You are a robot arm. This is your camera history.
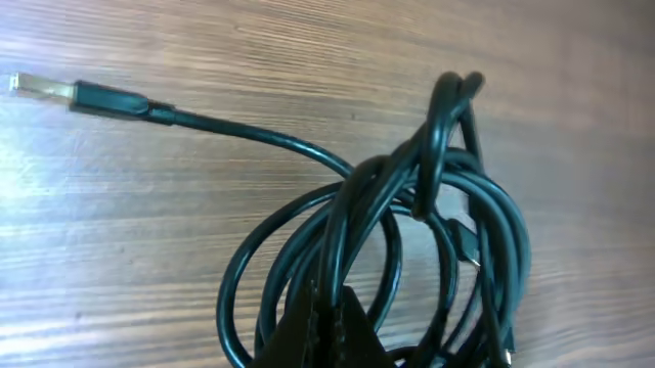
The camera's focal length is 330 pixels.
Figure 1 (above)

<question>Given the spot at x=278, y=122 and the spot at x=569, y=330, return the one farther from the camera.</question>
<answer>the spot at x=569, y=330</answer>
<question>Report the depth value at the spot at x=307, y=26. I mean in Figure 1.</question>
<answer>around 23.5 centimeters</answer>
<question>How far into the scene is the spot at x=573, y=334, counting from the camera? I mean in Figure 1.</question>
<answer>around 32.7 centimeters</answer>
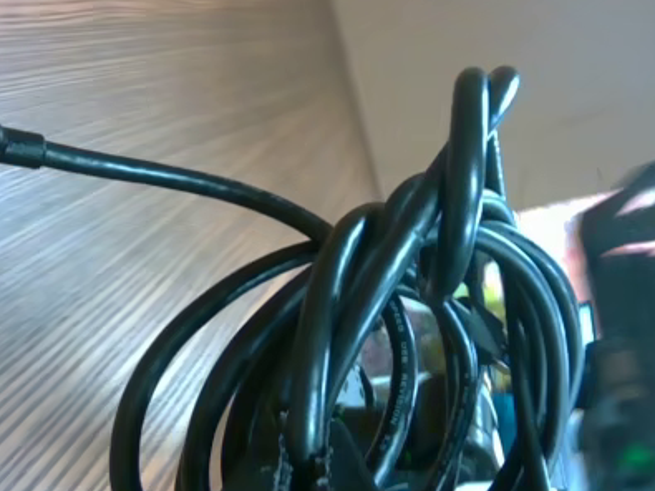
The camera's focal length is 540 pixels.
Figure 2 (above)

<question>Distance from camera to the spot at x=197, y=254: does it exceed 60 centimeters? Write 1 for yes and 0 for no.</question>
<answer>0</answer>
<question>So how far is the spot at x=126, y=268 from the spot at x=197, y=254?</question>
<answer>around 7.3 centimeters</answer>
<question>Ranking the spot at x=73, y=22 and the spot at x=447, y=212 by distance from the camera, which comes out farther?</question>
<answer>the spot at x=73, y=22</answer>
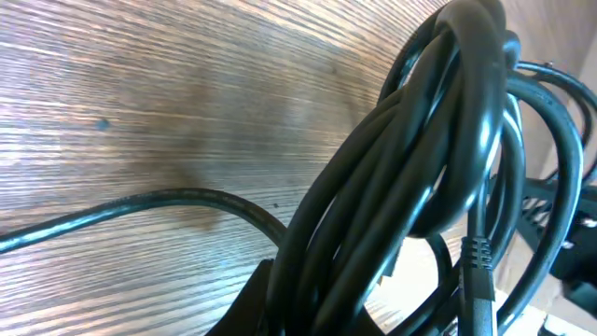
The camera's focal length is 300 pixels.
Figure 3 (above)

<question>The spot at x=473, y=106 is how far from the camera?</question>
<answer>around 6.2 centimeters</answer>
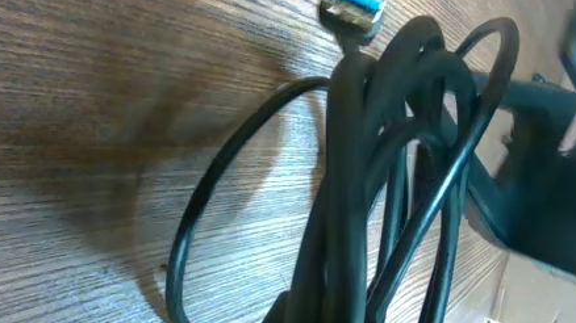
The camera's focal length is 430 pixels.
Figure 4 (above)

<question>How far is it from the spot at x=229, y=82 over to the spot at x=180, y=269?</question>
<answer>around 6.9 centimeters</answer>
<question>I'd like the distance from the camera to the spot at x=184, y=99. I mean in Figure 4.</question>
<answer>around 14.2 centimeters</answer>
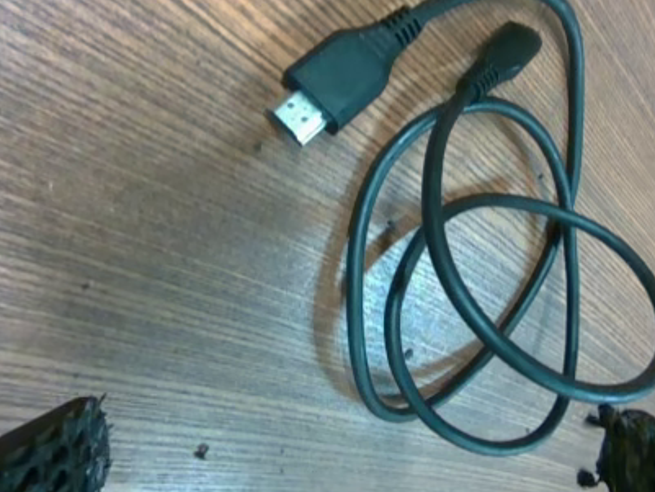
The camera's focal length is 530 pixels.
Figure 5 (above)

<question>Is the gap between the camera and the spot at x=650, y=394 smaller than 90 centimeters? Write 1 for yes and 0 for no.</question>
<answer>1</answer>
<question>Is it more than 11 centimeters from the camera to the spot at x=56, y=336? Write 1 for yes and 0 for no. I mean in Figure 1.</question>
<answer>1</answer>
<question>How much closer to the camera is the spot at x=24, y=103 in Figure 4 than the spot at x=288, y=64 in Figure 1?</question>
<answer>12.0 centimeters</answer>
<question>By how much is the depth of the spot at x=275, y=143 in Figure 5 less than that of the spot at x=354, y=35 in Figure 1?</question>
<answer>9.8 centimeters</answer>
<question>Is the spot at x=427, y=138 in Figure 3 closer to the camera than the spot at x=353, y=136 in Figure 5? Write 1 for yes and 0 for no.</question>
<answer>1</answer>
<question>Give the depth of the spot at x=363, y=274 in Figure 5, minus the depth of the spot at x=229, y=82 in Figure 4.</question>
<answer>2.7 centimeters</answer>
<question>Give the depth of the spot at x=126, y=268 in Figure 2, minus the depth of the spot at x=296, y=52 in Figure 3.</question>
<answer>14.2 centimeters</answer>
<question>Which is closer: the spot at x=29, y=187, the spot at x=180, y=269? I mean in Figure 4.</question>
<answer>the spot at x=29, y=187</answer>
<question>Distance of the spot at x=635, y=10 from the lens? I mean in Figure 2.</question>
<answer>around 74.8 centimeters</answer>
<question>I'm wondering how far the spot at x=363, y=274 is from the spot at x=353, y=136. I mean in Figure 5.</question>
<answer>around 4.7 centimeters</answer>
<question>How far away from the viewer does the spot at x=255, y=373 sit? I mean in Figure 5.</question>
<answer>around 16.8 centimeters</answer>
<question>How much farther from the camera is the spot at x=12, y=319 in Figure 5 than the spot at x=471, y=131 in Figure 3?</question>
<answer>6.5 centimeters</answer>
